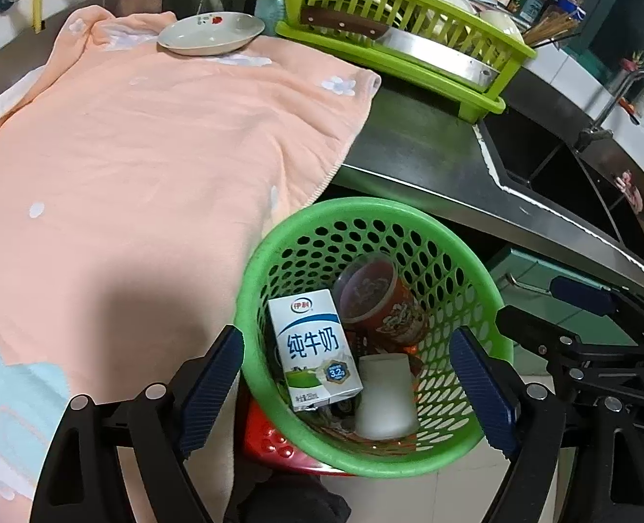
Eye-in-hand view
1. From the camera's point of view, is the peach towel at 149,129 or the green perforated basket at 447,236 farther away?
green perforated basket
2. what is distance of the red printed cup at 382,299 to the camera
Answer in cm. Number only.
30.8
3. Compare the white cup at 385,402 with the white plate at 210,34: which one is closer to the camera?
white cup
4. Let me check the distance from the peach towel at 149,129 to the green perforated basket at 447,236. Answer in cm. Number only.
34.5
